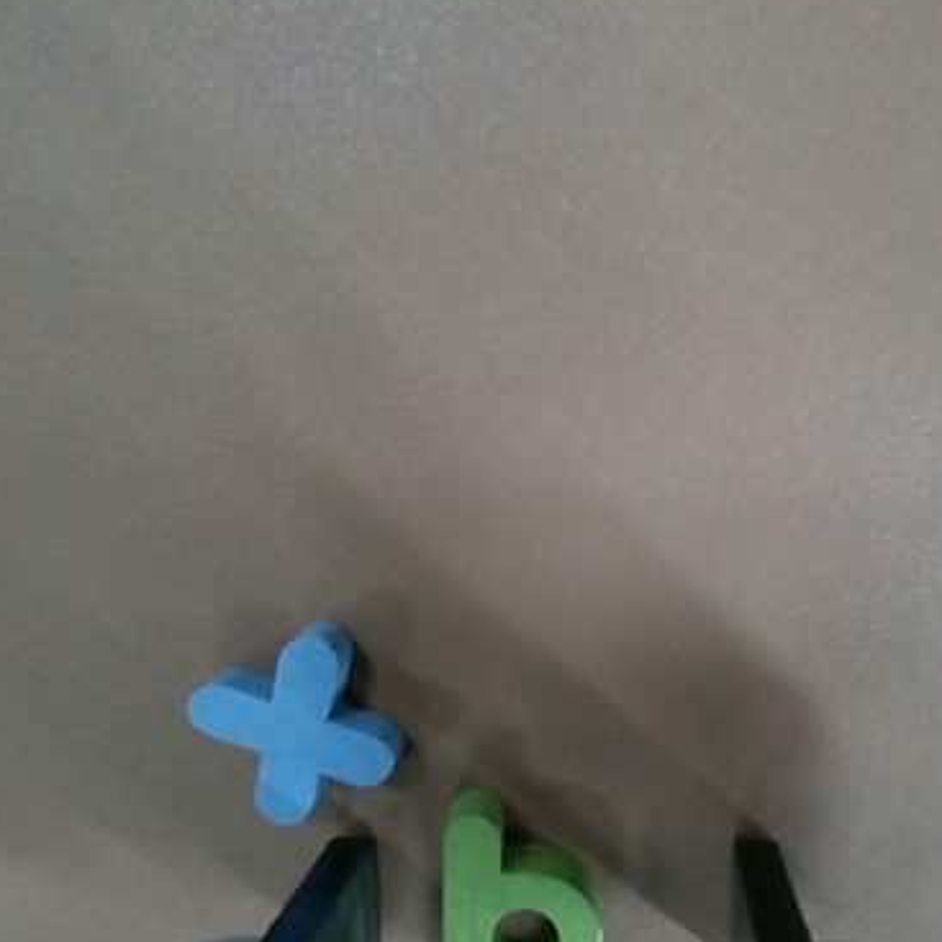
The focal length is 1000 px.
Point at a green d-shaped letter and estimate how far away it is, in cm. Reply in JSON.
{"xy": [519, 904], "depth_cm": 14.3}
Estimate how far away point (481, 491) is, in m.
0.138
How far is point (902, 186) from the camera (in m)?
0.127
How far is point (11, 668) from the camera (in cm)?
14.7
